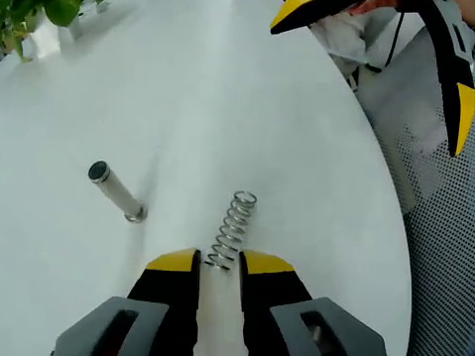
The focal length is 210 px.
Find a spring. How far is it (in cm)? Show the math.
Location: (229, 239)
Endpoints: (221, 225), (244, 235)
Apparent size = √((244 - 221)² + (235 - 225)²) = 25 px
Physical size ≈ 1.6 cm
Distance = focal length · physical size / apparent size = 210 · 1.6 / 25 = 13.4 cm
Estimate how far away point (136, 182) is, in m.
0.153
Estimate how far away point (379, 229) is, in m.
0.125
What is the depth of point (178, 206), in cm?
14.3
